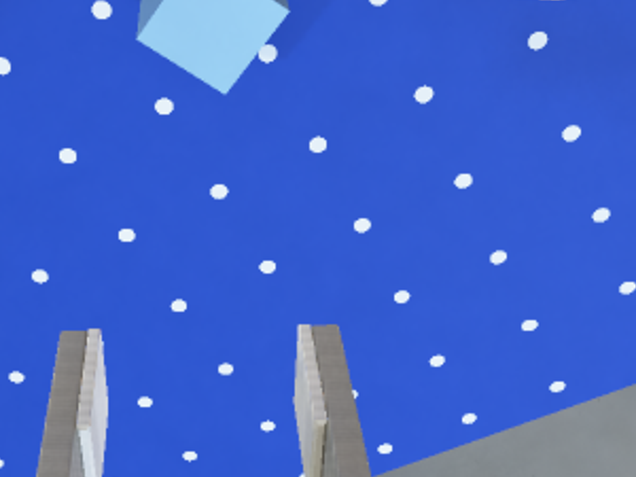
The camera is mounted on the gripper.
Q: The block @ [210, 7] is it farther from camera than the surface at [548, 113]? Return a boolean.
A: false
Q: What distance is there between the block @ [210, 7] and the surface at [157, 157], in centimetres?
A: about 6.8 cm
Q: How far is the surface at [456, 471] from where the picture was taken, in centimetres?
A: about 73.4 cm
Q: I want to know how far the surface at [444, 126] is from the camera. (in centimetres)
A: about 29.0 cm
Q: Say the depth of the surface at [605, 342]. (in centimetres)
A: about 35.1 cm
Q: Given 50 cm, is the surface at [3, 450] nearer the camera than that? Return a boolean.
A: true
